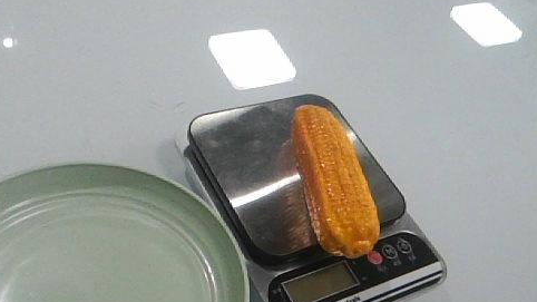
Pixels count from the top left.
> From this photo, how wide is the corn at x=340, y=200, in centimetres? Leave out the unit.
4.2
